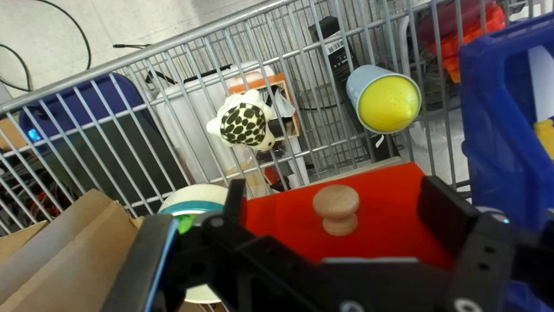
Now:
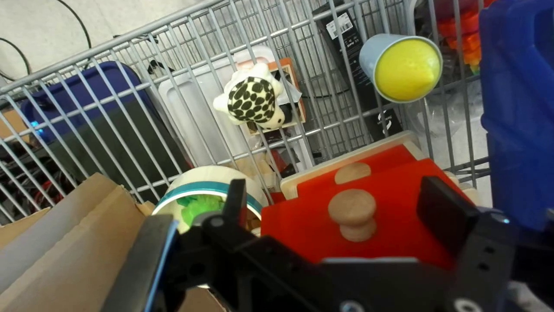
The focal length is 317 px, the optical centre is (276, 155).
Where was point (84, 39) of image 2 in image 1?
[83, 47]
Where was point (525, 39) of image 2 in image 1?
[496, 80]
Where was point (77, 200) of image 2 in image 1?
[74, 215]
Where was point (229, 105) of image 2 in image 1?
[221, 129]
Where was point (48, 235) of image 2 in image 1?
[44, 251]
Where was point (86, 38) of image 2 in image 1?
[86, 47]
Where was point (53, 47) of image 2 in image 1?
[52, 54]
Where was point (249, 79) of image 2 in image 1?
[241, 105]
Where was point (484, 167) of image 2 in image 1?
[466, 190]
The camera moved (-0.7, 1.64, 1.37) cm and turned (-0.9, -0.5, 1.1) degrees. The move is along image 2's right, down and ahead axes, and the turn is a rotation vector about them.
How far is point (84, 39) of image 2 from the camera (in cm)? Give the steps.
Match in image 1: (83, 47)
Lens distortion: small
With the camera's turn undone = (83, 47) rotated by (0.9, 0.5, -1.1) degrees = (84, 46)
Disparity in y = 46 - 39 = 7 px, too small to triangulate
Depth ~ 95.4 cm
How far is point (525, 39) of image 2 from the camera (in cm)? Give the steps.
Match in image 1: (496, 80)
Lens distortion: small
With the camera's turn undone = (496, 80) rotated by (0.9, 0.5, -1.1) degrees = (499, 70)
Disparity in y = 70 - 39 = 31 px
Pixels from centre = 70 - 155 = -85 px
Depth = (focal length * move down - pixels from centre * move ahead) / disparity = (317 * 1.64 - (-85) * 1.37) / 31 = (519.88 - (-116.45)) / 31 = 636.33 / 31 = 20.5 cm
